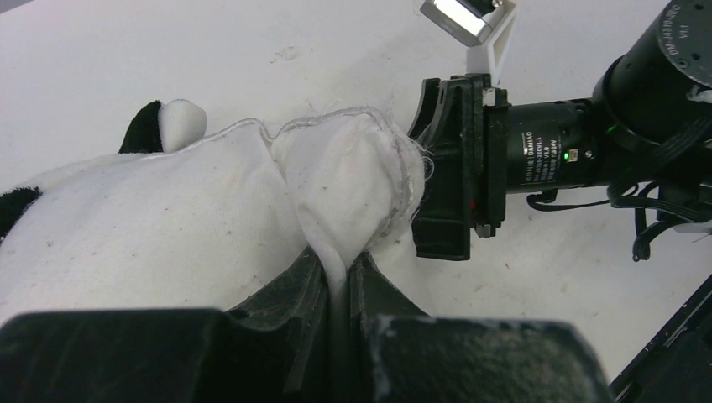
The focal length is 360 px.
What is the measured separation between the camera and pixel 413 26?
17.86 inches

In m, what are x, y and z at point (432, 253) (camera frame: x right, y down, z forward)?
(0.047, 0.028, 0.219)

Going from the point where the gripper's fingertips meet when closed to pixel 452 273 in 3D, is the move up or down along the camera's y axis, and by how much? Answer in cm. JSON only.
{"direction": "down", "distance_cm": 5.3}

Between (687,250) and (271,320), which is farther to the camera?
(687,250)

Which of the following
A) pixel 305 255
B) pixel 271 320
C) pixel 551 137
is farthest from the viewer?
pixel 551 137

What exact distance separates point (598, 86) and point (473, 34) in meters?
0.076

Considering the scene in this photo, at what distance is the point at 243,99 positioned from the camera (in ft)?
1.314

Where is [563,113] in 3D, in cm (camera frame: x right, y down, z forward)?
(12.3, -5.4, 21.0)

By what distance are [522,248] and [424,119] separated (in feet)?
0.723

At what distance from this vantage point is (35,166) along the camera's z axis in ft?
1.165

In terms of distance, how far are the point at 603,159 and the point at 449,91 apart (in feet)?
0.337

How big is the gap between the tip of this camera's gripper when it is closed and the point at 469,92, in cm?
10.2

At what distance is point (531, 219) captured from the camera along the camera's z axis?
0.401 m

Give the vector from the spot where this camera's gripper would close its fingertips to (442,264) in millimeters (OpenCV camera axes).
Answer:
(98, 43, 229)

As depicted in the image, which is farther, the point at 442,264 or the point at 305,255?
the point at 442,264

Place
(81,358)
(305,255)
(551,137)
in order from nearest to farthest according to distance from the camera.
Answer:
(81,358), (305,255), (551,137)

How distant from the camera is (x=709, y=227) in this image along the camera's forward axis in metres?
0.215

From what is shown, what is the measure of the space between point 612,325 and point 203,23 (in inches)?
22.25

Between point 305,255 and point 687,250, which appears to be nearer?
point 305,255

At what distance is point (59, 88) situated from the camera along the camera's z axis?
38.0 cm

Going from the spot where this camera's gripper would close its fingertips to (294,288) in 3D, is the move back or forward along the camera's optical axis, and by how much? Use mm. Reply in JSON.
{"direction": "back", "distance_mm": 57}

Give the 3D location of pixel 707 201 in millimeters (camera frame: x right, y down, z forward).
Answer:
(197, -2, 201)

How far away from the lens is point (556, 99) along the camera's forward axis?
1.476 feet

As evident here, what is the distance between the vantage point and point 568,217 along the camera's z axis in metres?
0.407

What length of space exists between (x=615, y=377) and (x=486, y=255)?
0.578 feet

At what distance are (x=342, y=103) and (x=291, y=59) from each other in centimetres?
8.1

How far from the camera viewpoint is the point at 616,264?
39.9 centimetres
